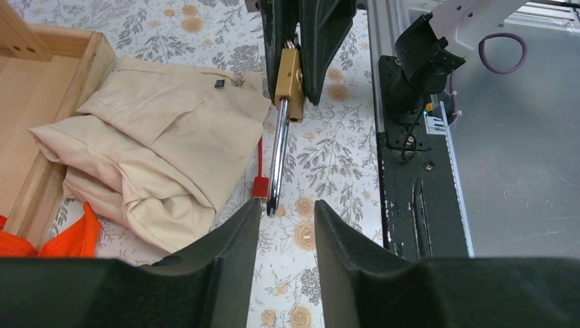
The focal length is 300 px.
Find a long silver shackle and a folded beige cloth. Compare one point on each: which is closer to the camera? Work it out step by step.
Long silver shackle: at (280, 147), depth ≈ 13.7 cm
Folded beige cloth: at (157, 150), depth ≈ 35.8 cm
Depths: 13.7 < 35.8
Closer to the camera: long silver shackle
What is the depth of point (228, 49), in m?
0.54
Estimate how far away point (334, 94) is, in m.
0.52
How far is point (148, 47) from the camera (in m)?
0.52
